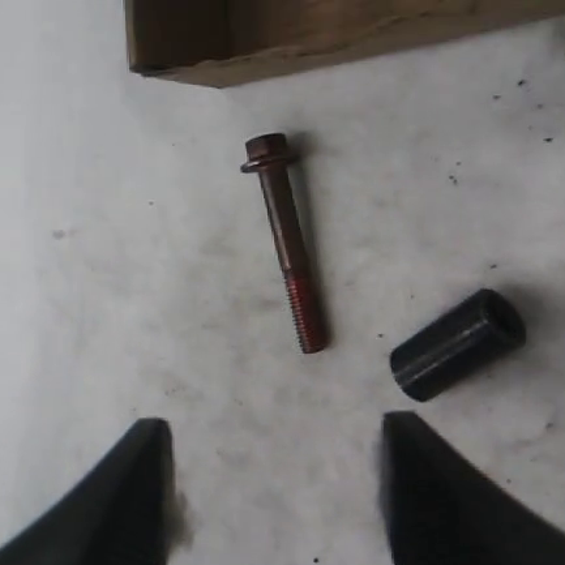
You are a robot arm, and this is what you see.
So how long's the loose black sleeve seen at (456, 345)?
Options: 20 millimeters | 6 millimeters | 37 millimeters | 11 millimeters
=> 37 millimeters
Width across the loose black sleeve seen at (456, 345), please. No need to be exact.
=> 17 millimeters
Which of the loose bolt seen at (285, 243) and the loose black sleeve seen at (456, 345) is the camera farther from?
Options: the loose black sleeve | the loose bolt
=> the loose bolt
